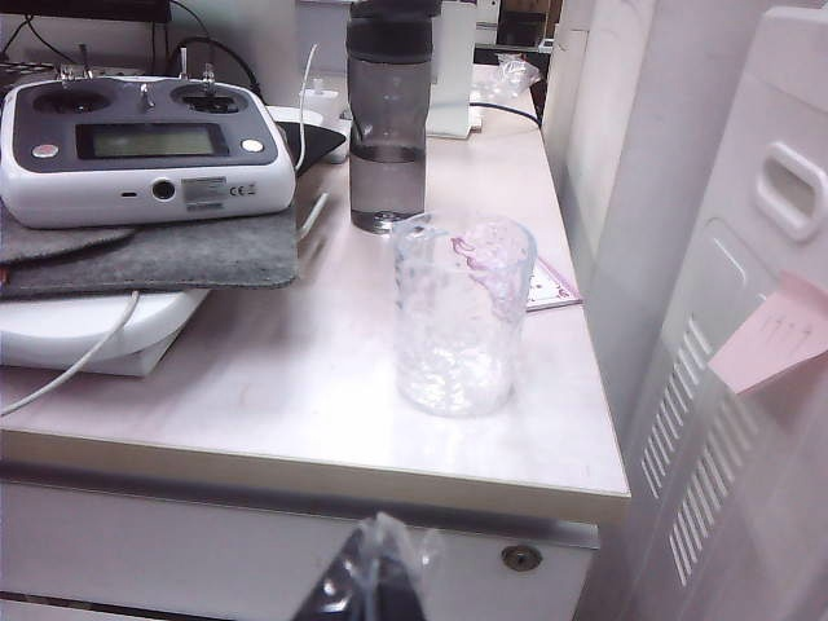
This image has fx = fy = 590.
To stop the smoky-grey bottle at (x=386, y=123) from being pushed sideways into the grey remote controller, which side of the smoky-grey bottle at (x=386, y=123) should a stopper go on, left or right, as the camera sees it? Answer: left
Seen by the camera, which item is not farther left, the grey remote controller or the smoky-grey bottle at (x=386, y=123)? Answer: the smoky-grey bottle
